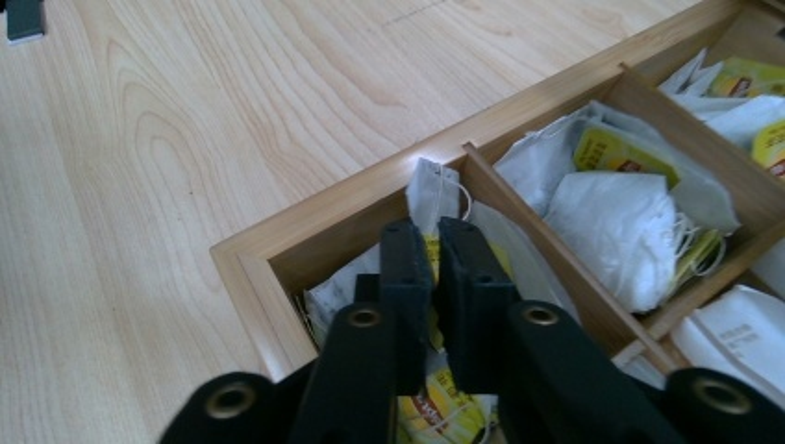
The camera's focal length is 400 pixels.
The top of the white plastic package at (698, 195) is 7.4 cm above the table.
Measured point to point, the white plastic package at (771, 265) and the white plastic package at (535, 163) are 7.1 cm apart.
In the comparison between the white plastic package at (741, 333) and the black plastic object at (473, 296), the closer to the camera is the black plastic object.
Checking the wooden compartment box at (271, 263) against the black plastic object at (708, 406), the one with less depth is the black plastic object.
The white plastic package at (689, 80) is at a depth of 16.3 cm.
